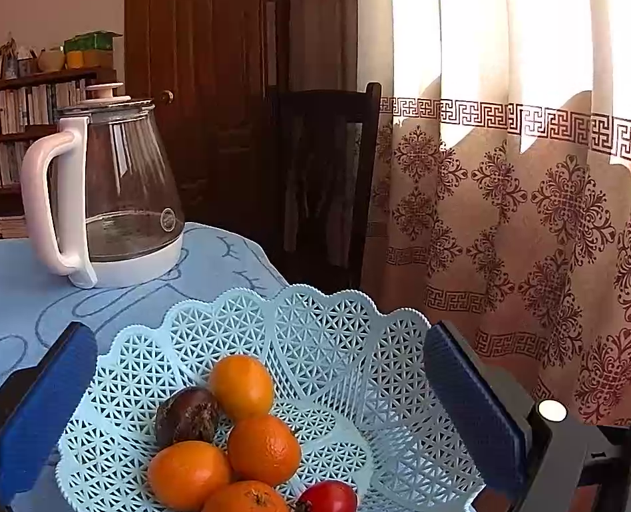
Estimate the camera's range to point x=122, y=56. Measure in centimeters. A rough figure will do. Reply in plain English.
In this image, the depth of point x=122, y=56 is roughly 162 cm.

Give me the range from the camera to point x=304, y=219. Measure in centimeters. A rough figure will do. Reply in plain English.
Point x=304, y=219 appears at a camera distance of 130 cm.

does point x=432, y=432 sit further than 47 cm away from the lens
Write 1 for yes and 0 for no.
0

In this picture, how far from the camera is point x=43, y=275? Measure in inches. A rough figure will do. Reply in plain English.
Point x=43, y=275 lies at roughly 15 in from the camera.

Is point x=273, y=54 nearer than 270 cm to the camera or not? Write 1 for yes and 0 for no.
1

